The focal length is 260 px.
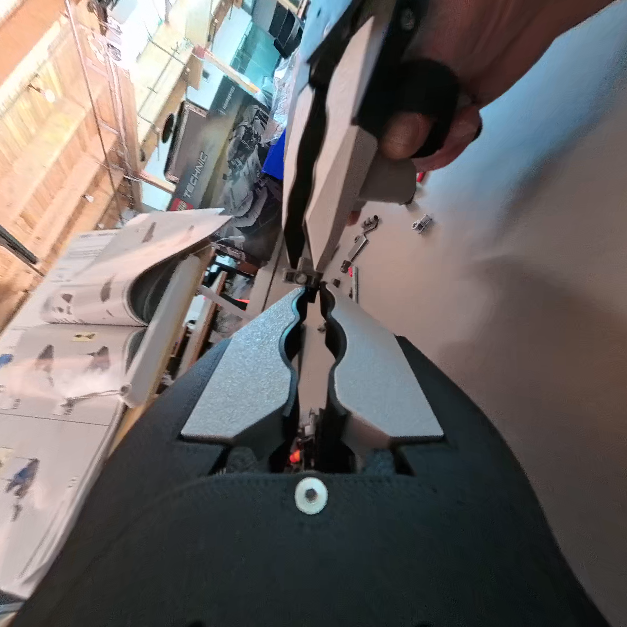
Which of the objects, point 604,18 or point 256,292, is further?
point 256,292

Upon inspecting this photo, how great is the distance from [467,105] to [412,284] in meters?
0.119

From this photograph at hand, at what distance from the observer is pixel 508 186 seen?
178 mm

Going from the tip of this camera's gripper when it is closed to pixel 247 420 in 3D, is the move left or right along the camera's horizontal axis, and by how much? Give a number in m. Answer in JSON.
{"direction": "left", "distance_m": 0.017}

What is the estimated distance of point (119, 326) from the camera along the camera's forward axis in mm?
338

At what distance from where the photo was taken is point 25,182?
11.832 feet

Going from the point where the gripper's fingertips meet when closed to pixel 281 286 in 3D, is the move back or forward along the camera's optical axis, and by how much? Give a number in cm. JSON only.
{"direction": "forward", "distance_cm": 38.4}

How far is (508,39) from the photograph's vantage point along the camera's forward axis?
12.2 cm

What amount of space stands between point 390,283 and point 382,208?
4.36 inches

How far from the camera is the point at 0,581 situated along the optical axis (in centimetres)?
22.7

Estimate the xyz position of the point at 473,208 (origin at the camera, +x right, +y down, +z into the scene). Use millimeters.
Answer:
(119, -78, 195)

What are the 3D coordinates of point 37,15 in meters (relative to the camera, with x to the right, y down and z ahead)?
(-3.037, -3.277, 2.890)

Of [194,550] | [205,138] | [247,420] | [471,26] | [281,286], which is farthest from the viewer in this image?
[205,138]

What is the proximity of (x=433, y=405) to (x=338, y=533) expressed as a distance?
0.040 m

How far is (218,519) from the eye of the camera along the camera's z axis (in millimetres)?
46

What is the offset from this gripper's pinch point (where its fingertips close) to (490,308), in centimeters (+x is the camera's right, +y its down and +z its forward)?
(10.7, 1.2, 0.8)

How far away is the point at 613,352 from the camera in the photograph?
0.110 metres

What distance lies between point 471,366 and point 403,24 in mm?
163

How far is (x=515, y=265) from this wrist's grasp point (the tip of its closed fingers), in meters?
0.120

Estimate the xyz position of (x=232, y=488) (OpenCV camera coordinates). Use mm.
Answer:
(-16, 33, 50)

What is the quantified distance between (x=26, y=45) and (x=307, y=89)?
192.79 inches

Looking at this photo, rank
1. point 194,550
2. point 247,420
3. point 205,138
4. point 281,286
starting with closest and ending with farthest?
point 194,550, point 247,420, point 281,286, point 205,138

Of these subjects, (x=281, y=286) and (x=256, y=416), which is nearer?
(x=256, y=416)

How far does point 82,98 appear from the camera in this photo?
405.7 cm

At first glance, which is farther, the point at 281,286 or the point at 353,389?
the point at 281,286

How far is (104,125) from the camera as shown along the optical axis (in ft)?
16.063

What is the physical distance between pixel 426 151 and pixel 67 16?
18.162 feet
